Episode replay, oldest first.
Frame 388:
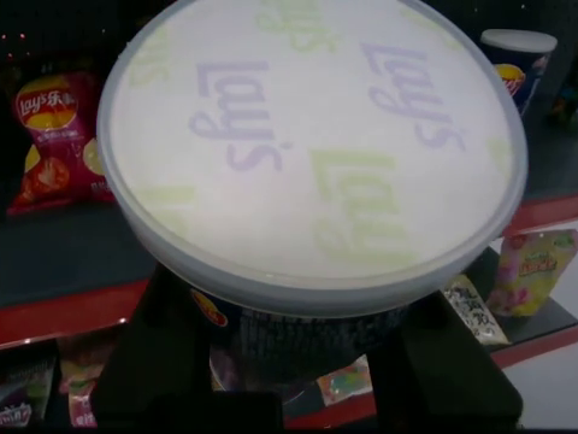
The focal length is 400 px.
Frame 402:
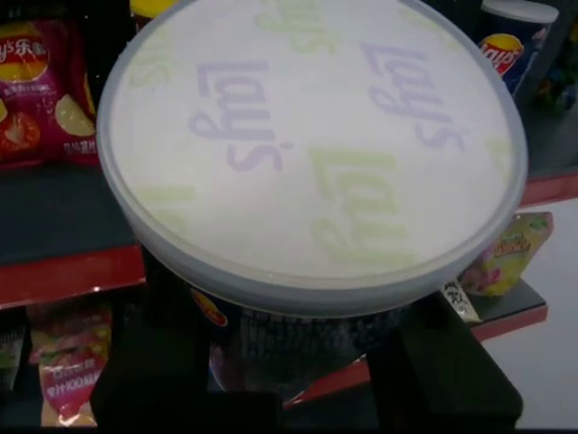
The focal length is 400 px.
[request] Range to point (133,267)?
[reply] 36.0 centimetres.
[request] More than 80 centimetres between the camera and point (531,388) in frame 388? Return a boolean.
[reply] True
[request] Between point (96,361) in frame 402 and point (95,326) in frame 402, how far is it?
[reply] 8.6 centimetres.
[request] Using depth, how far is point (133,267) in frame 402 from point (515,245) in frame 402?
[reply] 84.7 centimetres.
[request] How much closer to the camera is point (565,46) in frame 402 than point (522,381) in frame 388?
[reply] 64.9 centimetres.
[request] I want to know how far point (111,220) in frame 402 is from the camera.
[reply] 38.3 centimetres.
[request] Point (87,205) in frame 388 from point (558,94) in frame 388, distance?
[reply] 83.8 centimetres.
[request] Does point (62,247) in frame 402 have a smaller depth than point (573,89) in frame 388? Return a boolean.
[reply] True
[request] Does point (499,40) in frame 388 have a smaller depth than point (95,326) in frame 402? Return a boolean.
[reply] True
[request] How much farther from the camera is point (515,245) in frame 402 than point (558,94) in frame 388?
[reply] 13.3 centimetres.
